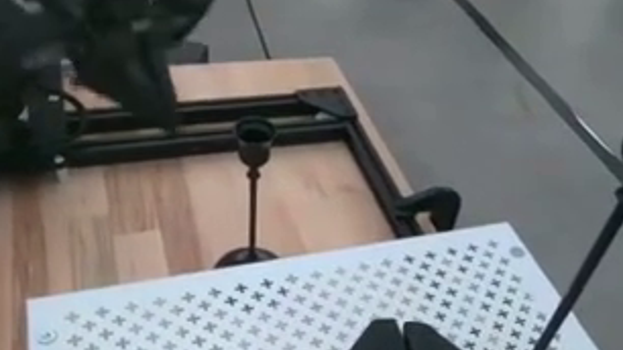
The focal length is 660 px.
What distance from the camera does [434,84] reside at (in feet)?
8.332

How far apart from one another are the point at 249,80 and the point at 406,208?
287mm

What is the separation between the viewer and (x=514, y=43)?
2.865 m

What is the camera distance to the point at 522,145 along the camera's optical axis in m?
2.302

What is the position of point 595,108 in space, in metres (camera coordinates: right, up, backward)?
(1.091, 0.252, -2.533)

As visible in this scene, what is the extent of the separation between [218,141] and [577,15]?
285.0 centimetres

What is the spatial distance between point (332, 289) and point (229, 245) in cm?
24.7

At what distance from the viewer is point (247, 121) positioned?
1.662 ft

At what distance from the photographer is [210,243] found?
0.634 meters

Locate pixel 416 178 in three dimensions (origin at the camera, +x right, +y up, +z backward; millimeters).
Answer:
(334, -12, -2104)

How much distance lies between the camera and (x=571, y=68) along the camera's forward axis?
2.749 metres

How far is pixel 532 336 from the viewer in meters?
0.394

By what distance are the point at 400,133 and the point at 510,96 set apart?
538mm

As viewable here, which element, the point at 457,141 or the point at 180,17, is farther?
the point at 457,141

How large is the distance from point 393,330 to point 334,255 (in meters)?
0.331

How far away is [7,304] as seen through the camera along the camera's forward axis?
0.557 m

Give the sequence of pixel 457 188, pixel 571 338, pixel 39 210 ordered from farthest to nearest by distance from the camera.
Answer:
1. pixel 457 188
2. pixel 39 210
3. pixel 571 338

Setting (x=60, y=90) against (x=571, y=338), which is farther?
(x=60, y=90)

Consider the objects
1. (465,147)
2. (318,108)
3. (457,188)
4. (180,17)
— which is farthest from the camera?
(465,147)

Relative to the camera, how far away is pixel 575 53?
9.388 feet

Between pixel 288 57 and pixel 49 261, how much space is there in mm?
2058

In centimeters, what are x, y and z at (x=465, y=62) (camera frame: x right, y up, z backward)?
(62.1, 45.0, -269.9)

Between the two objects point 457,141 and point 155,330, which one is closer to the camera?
point 155,330
